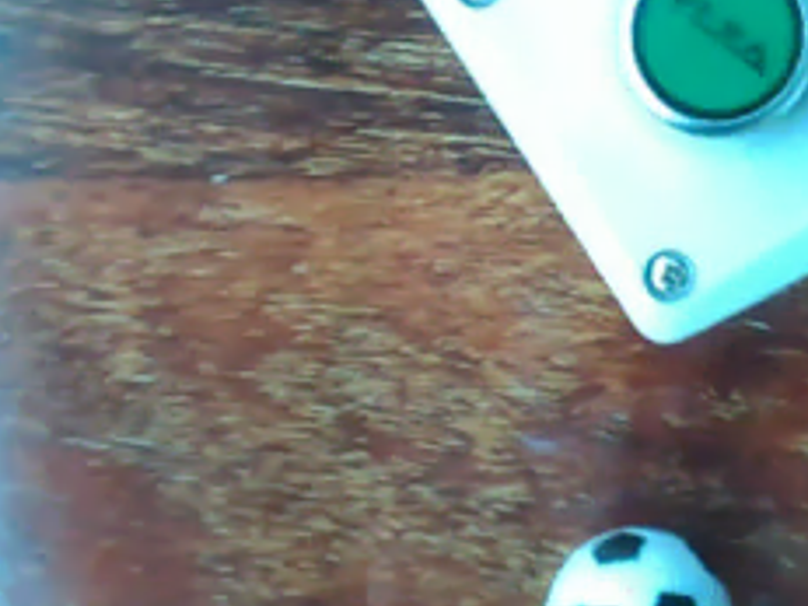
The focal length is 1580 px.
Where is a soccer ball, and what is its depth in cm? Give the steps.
Position in the image: (634, 569)
Endpoints: (563, 562), (726, 590)
Apparent span = √((726 - 563)² + (590 - 562)²) = 165 px
Real span ≈ 3.0 cm
Depth = focal length × real span / apparent span = 1580 × 3.0 / 165 = 28.7 cm
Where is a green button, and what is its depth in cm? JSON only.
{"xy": [718, 22], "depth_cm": 21.9}
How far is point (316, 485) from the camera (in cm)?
32.5
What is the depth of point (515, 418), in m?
0.318
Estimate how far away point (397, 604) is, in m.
0.326
